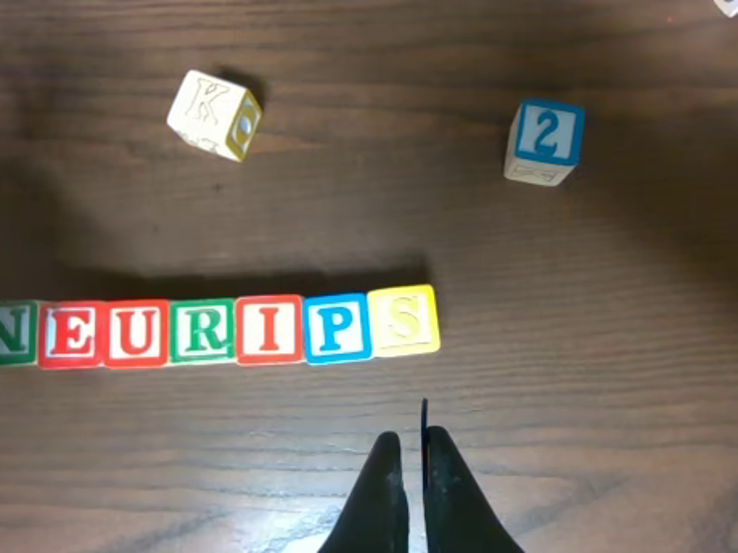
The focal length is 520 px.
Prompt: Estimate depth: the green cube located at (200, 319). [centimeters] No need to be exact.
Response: ~23 cm

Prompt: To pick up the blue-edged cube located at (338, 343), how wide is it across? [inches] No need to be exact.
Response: ~1 in

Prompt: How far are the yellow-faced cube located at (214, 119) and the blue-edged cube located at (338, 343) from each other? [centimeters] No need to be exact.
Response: ~12 cm

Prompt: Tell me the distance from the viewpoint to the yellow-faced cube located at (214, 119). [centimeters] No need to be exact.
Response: ~24 cm

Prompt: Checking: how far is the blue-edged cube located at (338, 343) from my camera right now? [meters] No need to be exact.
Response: ~0.23 m

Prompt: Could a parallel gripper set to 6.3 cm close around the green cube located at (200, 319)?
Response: Yep

